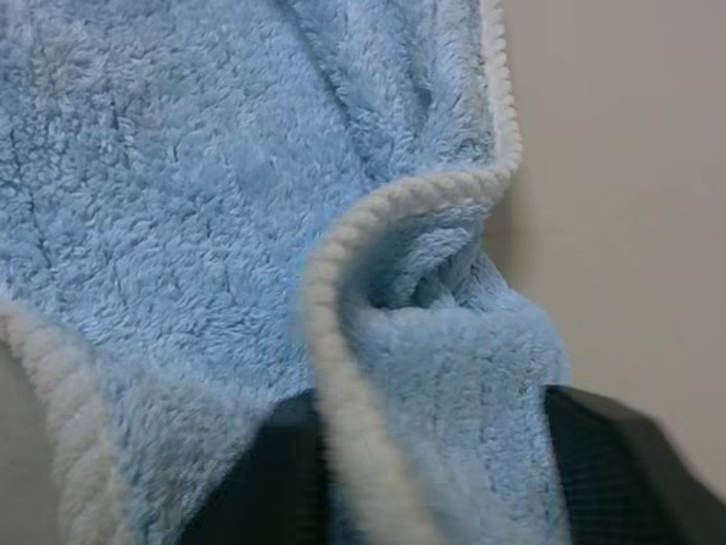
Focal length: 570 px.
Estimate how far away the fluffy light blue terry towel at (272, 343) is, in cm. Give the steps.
Physical size: about 10.0 cm
Endpoints: (11, 344), (560, 342)
Apparent size = sqrt((560 - 11)^2 + (344 - 342)^2) = 549 px
Distance = focal length * physical size / apparent size = 570 * 10.0 / 549 = 10.4 cm
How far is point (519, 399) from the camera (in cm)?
10.7
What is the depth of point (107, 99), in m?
0.103
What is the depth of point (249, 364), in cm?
10.1
